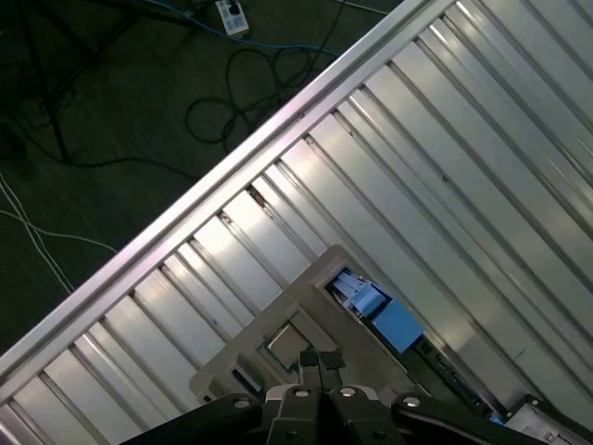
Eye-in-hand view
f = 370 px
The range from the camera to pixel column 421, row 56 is 391 mm.
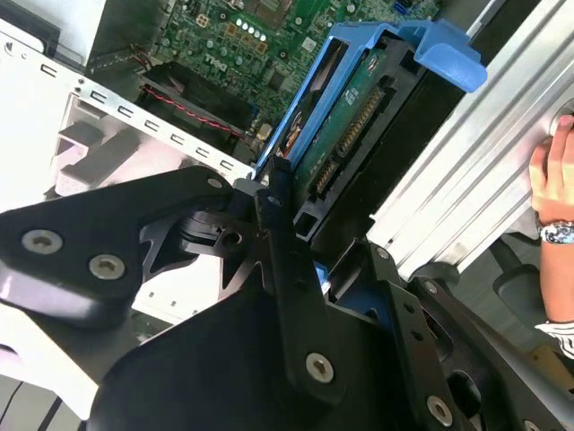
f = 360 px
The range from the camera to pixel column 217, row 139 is 299 mm.
